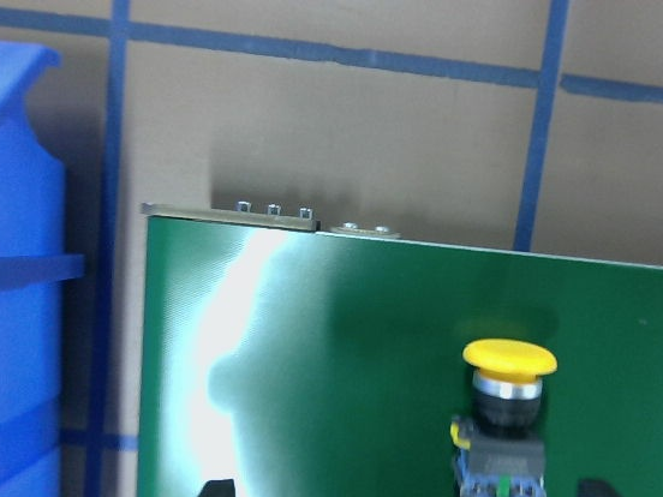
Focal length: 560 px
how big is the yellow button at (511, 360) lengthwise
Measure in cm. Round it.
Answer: 4 cm
